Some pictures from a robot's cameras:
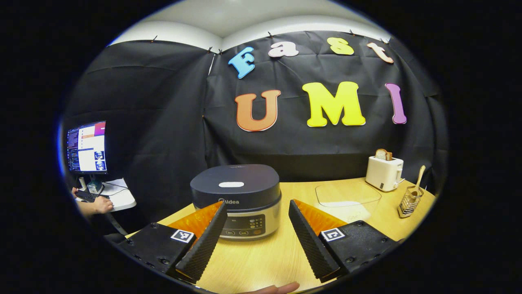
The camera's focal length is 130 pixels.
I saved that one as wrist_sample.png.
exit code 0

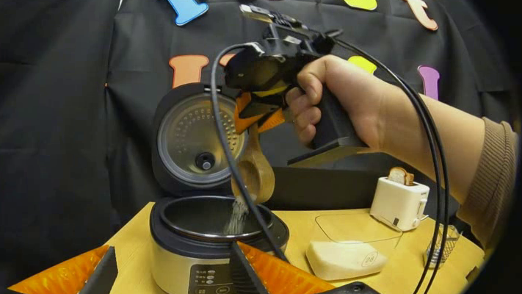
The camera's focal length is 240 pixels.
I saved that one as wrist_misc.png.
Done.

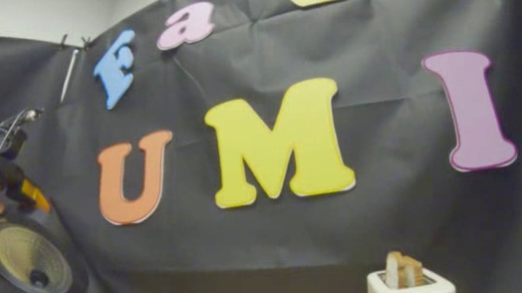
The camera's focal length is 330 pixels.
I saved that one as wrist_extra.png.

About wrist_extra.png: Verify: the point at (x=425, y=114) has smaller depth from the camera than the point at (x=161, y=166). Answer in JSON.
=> {"answer": true}
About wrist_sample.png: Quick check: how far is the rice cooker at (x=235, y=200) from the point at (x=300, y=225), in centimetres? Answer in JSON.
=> {"answer_cm": 13.3}
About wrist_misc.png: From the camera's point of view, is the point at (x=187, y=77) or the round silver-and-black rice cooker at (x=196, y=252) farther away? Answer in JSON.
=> {"answer": "point at (x=187, y=77)"}
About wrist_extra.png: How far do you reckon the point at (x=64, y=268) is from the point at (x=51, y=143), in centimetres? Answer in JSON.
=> {"answer_cm": 81.6}
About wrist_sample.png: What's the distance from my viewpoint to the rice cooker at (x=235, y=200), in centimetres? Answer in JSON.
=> {"answer_cm": 20.0}
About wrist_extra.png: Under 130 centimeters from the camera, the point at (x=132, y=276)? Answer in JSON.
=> {"answer": true}
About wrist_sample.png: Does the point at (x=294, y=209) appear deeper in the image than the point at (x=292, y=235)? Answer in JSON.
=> {"answer": false}
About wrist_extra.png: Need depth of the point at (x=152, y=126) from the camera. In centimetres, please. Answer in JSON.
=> {"answer_cm": 97.0}
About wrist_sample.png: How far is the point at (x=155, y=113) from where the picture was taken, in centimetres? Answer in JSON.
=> {"answer_cm": 61.0}
